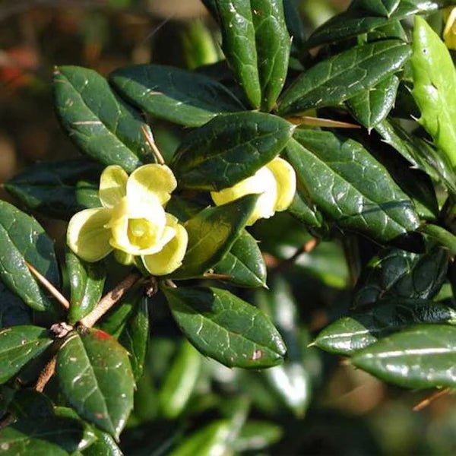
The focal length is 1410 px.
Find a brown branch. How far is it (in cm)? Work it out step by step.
Location: (109, 300)
Edge pixels: (83, 325), (137, 273)
Span in the image = √((137 - 83)² + (325 - 273)²) = 75 px
True span ≈ 1.1 cm
Depth = focal length × true span / span in the image = 1410 × 1.1 / 75 = 20.7 cm
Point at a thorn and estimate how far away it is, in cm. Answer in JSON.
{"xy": [49, 286], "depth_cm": 19.5}
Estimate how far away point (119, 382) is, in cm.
18.2
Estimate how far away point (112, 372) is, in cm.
18.3
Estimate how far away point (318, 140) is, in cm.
20.6
